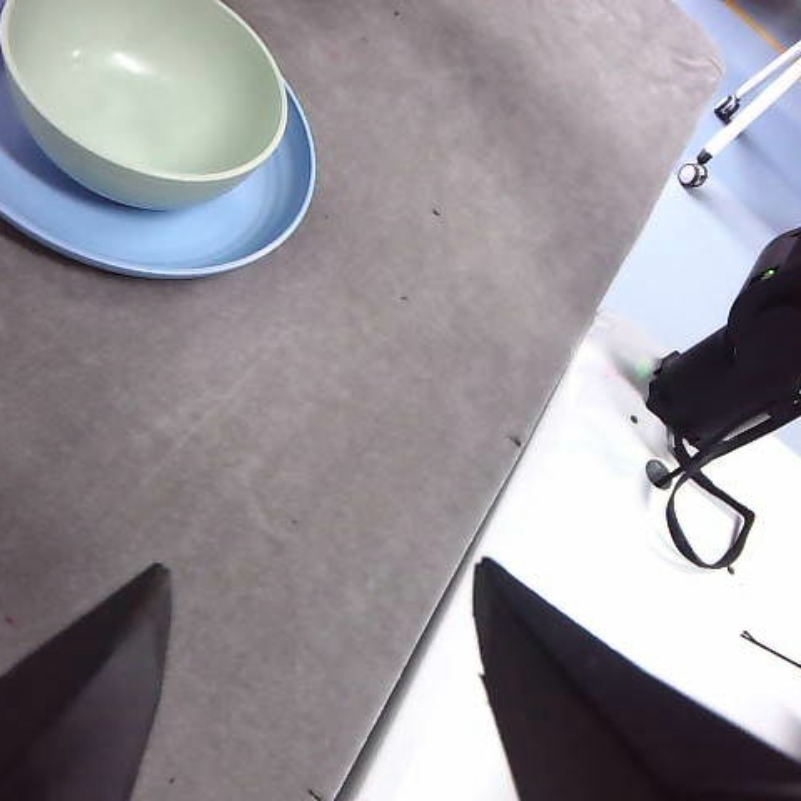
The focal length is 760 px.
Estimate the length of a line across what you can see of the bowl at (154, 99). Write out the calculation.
Actual span ≈ 13.0 cm
Edges: (15, 105), (286, 105)
Apparent span = 286 − 15 = 271 px
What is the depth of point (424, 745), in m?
0.336
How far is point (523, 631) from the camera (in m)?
0.096
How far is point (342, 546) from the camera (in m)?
0.361
